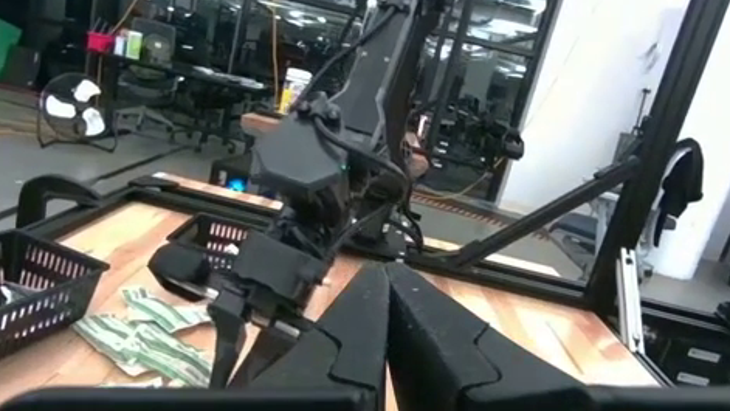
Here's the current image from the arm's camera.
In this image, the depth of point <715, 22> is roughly 25.6 in.
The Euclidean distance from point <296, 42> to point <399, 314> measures 143.1 in.
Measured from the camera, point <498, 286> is 29.4 in away.
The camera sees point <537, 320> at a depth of 26.6 in.
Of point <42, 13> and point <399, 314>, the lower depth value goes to point <399, 314>.
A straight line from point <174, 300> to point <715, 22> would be 28.8 in long.
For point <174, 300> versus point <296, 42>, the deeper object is point <296, 42>.
